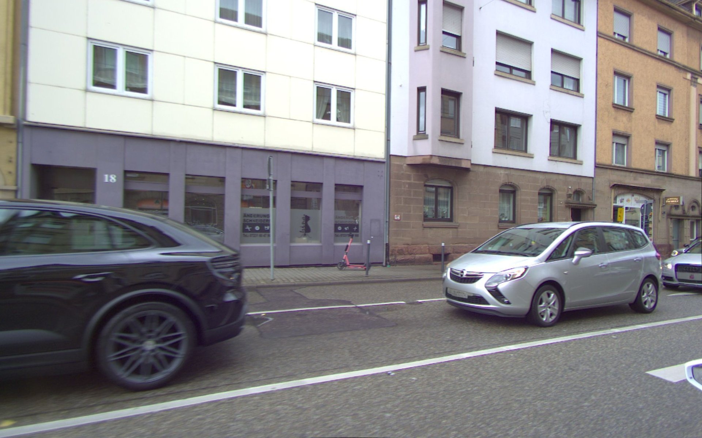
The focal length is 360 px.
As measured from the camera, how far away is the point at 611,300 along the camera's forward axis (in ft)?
20.9

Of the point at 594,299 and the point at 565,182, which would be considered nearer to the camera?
the point at 594,299

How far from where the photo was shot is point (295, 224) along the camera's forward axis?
39.9 ft

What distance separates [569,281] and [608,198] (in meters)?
17.9

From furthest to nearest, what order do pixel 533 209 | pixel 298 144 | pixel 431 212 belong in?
pixel 533 209 > pixel 431 212 > pixel 298 144

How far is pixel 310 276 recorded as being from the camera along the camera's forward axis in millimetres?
10055

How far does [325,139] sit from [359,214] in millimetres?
2810

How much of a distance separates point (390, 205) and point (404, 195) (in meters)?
0.73

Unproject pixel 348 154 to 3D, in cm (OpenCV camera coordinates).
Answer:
(-19, -228, 1274)

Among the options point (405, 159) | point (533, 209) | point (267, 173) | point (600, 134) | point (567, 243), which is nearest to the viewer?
point (567, 243)

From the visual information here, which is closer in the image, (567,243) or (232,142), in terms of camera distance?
(567,243)

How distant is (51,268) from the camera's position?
2.90 metres

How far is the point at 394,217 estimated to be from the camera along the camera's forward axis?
1376 cm

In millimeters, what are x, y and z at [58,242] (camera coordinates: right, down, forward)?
(-3087, 207, 3764)

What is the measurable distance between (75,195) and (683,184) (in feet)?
107

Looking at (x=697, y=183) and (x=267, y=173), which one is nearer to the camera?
(x=267, y=173)

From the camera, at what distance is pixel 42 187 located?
32.3 ft

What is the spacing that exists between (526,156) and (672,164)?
12.9 m

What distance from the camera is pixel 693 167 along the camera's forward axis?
2336cm

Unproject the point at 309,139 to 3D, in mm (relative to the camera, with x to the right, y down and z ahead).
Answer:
(-1488, -2677, 12223)

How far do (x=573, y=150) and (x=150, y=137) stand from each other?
19032 millimetres

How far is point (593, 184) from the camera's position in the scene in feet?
62.4

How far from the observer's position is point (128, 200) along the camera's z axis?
526 inches
